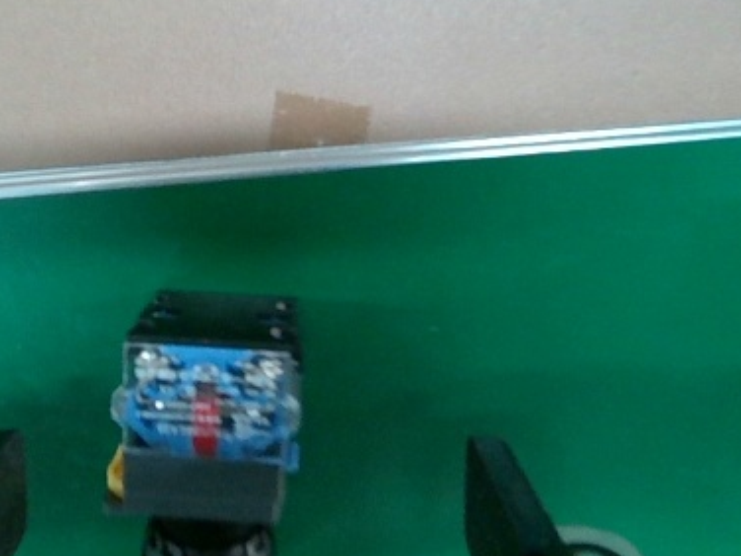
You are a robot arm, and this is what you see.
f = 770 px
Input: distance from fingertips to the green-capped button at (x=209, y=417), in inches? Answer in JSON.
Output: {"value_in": 1.1}
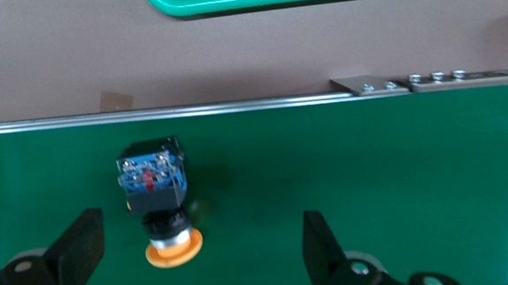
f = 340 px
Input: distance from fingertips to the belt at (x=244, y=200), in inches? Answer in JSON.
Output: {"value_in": 3.1}
